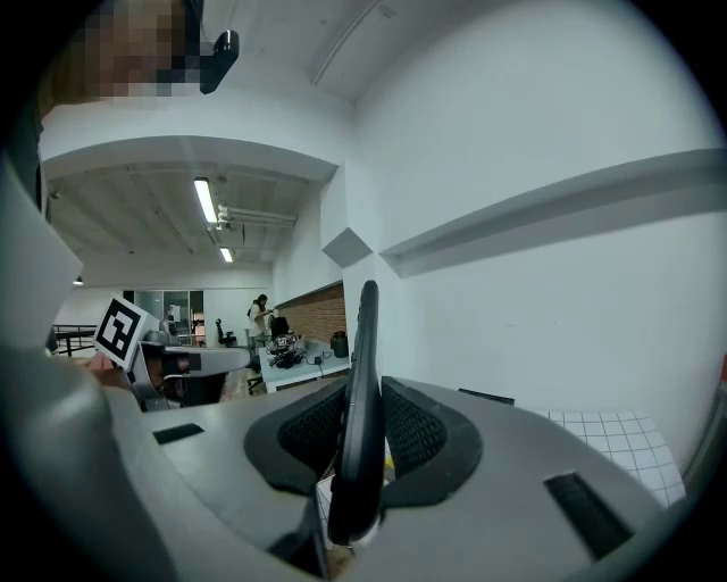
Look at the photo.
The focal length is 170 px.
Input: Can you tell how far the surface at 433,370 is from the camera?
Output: The surface at 433,370 sits about 87 cm away.
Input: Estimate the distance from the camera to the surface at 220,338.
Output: Roughly 454 cm from the viewpoint.
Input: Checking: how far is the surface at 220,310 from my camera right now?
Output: About 473 cm.
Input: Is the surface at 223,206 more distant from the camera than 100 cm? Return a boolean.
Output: True
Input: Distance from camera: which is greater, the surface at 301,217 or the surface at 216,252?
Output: The surface at 216,252 is more distant.
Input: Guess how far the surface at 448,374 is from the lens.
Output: The camera is 79 cm from the surface at 448,374.
